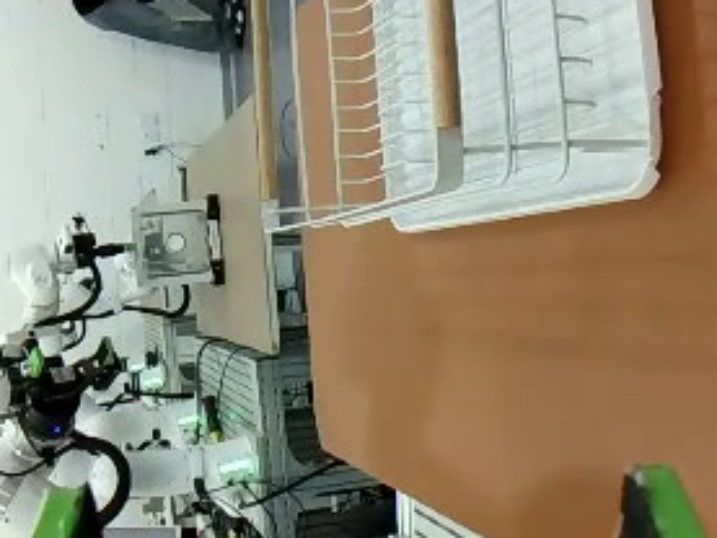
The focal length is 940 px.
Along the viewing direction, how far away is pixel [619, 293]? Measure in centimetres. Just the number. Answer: 59.8
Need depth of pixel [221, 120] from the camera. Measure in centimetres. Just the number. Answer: 582.0
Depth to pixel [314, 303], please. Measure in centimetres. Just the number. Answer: 131.1
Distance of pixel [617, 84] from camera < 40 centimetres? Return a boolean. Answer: false
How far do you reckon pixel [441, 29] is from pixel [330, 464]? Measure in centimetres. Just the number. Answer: 177.8
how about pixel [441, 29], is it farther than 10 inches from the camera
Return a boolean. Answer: true
